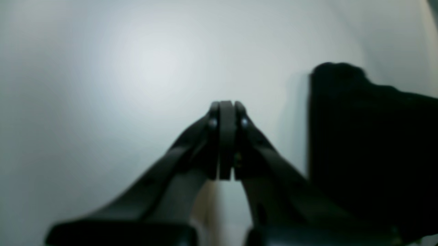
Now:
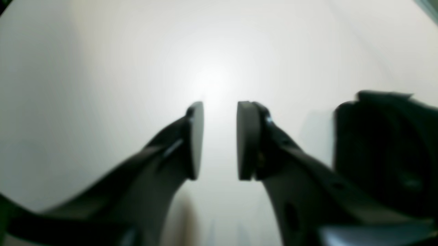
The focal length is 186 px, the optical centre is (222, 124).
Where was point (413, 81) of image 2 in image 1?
[374, 23]
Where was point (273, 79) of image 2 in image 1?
[195, 46]
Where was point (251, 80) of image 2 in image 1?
[156, 53]
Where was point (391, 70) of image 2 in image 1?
[351, 11]
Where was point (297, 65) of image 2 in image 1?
[231, 17]
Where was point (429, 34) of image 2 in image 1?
out of view
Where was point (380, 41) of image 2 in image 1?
out of view
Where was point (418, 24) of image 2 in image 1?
out of view
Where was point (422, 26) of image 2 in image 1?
out of view
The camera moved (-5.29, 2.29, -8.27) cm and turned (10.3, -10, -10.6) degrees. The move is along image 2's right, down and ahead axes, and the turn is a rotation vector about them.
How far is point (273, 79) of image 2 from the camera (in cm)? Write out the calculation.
Match in image 1: (195, 46)
Lens distortion: small
With the camera's turn undone = (195, 46) rotated by (-10.3, 10, 10.6) degrees = (239, 83)
Shift in x = 239 - 273 = -34 px
Pixels from centre = 239 - 222 = 17 px
Depth = (focal length · move right - pixels from centre · move ahead) / shift = (186 · (-5.29) - 17 · (-8.27)) / (-34) = (-983.94 - (-140.59)) / (-34) = -843.35 / (-34) = 24.8 cm
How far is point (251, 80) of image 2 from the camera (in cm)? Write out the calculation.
Match in image 1: (156, 53)
Lens distortion: small
With the camera's turn undone = (156, 53) rotated by (-10.3, 10, 10.6) degrees = (203, 84)
Shift in x = 203 - 251 = -48 px
Pixels from centre = 203 - 222 = -19 px
Depth = (focal length · move right - pixels from centre · move ahead) / shift = (186 · (-5.29) - (-19) · (-8.27)) / (-48) = (-983.94 - 157.13) / (-48) = -1141.07 / (-48) = 23.8 cm
